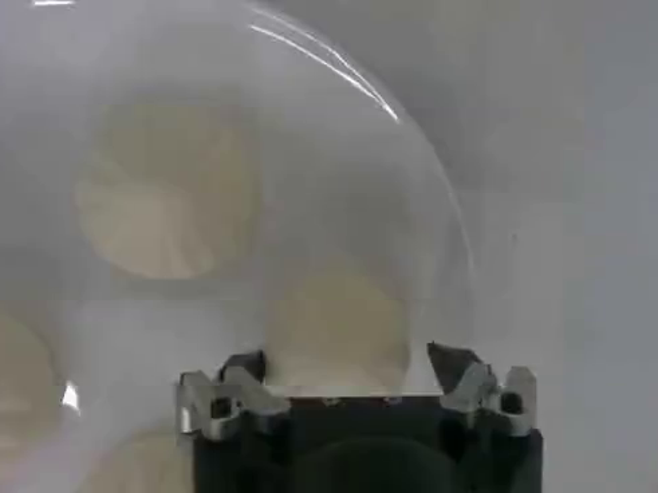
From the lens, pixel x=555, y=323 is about 27.2 cm away.
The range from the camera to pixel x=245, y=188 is 21.4 cm.
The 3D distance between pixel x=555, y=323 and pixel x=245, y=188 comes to 20.7 cm.
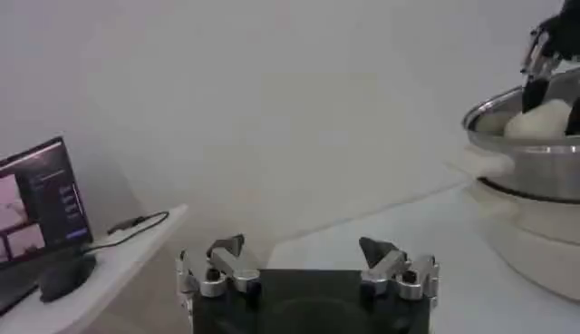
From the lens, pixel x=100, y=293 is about 41.3 cm away.
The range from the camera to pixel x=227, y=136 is 74.9 cm.
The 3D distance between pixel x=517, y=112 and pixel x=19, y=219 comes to 106.2 cm.
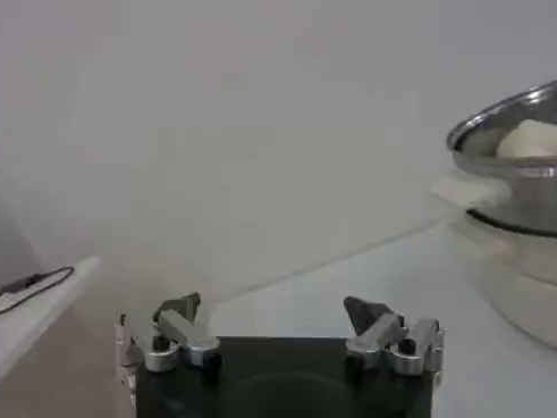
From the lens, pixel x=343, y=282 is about 67.6 cm away.
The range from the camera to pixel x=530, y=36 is 62.7 cm.
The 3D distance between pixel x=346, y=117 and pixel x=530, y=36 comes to 31.1 cm.
